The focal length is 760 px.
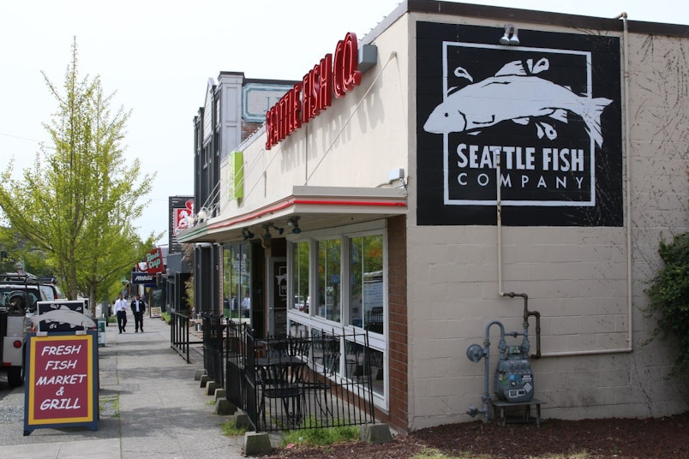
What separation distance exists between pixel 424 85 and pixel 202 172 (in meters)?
21.9

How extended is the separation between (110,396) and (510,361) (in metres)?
6.98

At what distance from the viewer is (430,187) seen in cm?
903

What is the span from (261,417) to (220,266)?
13950 mm

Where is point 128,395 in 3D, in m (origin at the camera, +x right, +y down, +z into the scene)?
(-3.60, 2.76, 12.64)

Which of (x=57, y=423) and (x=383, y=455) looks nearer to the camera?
(x=383, y=455)

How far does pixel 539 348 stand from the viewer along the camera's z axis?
30.1 feet

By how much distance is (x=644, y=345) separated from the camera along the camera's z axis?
9.70 m

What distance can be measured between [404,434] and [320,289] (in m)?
4.46

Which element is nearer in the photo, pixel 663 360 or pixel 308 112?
pixel 663 360

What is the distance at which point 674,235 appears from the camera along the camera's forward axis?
32.6ft

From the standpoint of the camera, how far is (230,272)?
69.5ft

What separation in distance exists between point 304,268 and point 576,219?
19.2 feet

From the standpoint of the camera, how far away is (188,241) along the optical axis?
18238 mm

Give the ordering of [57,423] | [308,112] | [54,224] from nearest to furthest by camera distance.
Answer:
[57,423] < [308,112] < [54,224]

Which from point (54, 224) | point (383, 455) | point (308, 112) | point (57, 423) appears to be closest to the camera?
point (383, 455)

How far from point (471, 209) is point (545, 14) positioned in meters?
2.65

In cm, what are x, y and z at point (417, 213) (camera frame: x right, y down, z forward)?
(86, -19, 894)

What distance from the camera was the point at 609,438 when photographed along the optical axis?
843 centimetres

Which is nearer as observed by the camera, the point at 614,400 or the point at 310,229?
the point at 614,400

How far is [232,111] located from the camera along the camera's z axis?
24.5m

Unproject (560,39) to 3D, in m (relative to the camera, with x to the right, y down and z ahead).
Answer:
(2.72, -2.39, 9.58)

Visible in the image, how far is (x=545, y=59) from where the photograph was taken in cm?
951
